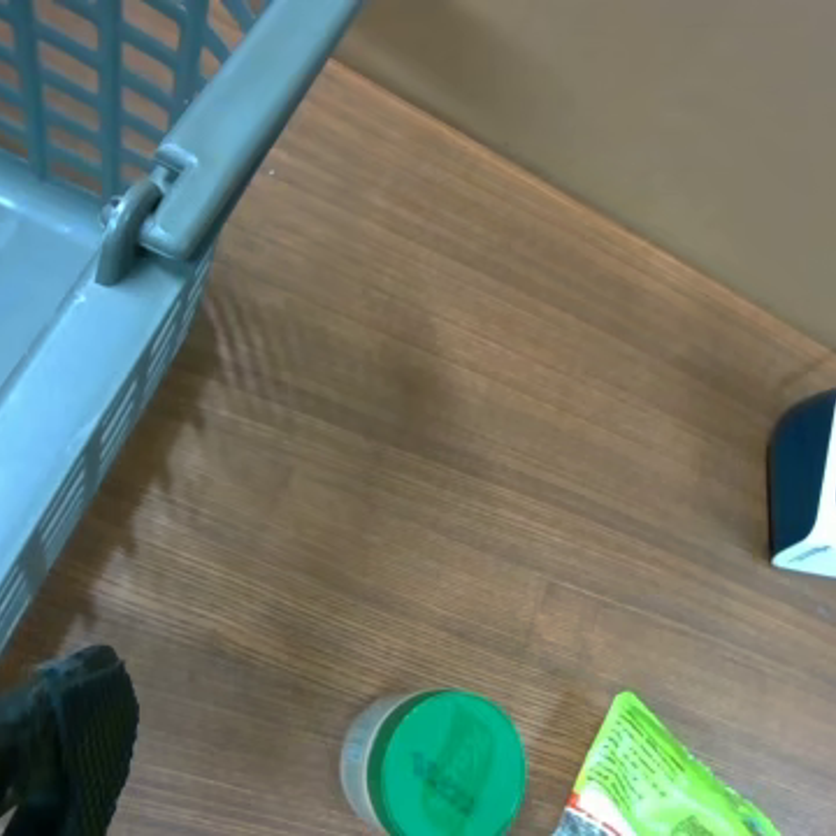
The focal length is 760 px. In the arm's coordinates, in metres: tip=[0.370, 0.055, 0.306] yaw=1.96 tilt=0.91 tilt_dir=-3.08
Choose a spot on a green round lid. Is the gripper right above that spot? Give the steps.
Green round lid: pixel (447, 765)
Going straight down, the gripper lands at: (254, 711)
Gap right in the picture ~ 0.074 m
Gap up in the picture ~ -0.021 m
Picture right, in the arm's axes = (cos(yaw), sin(yaw)) = (cos(1.96), sin(1.96)) = (-0.379, 0.925)
Picture up, in the arm's axes = (-sin(yaw), cos(yaw)) = (-0.925, -0.379)
Move = gap right * picture right + gap up * picture up = 0.074 * (-0.379, 0.925) + (-0.021) * (-0.925, -0.379) = (-0.009, 0.076) m
Target = tip + move = (0.370, 0.055) + (-0.009, 0.076) = (0.361, 0.131) m
Length of the move = sqrt((-0.009)**2 + 0.076**2) = 0.077 m
Lined up (within 0.02 m)? 0.077 >= 0.02, so no
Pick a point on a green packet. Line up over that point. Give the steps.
Green packet: pixel (646, 790)
Going straight down, the gripper lands at: (254, 711)
Gap right in the picture ~ 0.210 m
Gap up in the picture ~ -0.038 m
Picture right, in the arm's axes = (cos(yaw), sin(yaw)) = (cos(1.96), sin(1.96)) = (-0.379, 0.925)
Picture up, in the arm's axes = (-sin(yaw), cos(yaw)) = (-0.925, -0.379)
Move = gap right * picture right + gap up * picture up = 0.210 * (-0.379, 0.925) + (-0.038) * (-0.925, -0.379) = (-0.044, 0.209) m
Target = tip + move = (0.370, 0.055) + (-0.044, 0.209) = (0.326, 0.264) m
Length of the move = sqrt((-0.044)**2 + 0.209**2) = 0.214 m
Lined up to begin with (within 0.02 m)? 0.214 >= 0.02, so no
